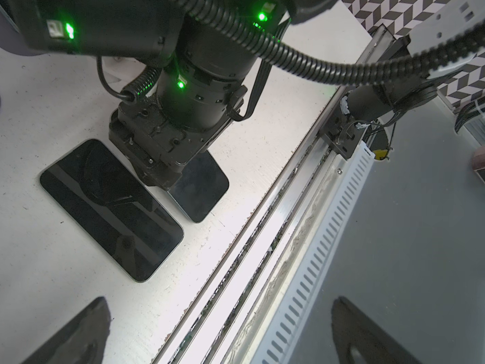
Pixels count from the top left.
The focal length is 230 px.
[request] Check whether the phone located at (89, 181) lies right of the TCP. Reply YES or NO.
[reply] NO.
[request] How far ahead of the fingertips is the phone located at (89, 181), measured along the gripper's pointing direction?
[reply] Roughly 15.8cm.
